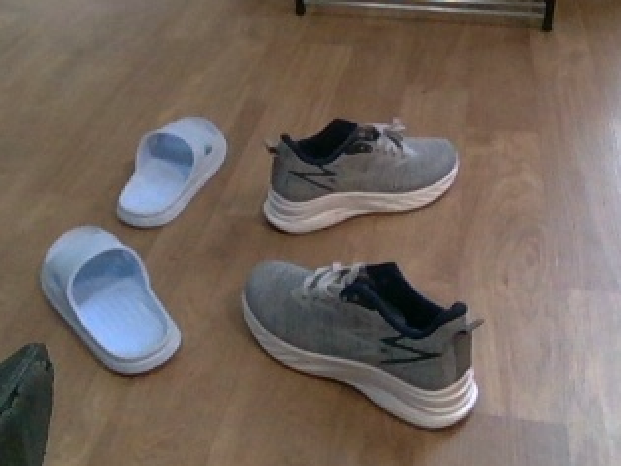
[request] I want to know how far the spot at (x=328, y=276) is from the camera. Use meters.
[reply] Approximately 0.784 m.
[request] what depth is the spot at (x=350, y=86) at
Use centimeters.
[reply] Approximately 134.4 cm.
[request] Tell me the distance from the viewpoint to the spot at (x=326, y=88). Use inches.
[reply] Approximately 52.7 in.
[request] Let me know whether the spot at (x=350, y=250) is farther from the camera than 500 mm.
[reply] Yes.
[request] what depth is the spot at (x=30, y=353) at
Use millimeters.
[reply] Approximately 97 mm.
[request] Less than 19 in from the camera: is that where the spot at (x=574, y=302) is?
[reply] No.
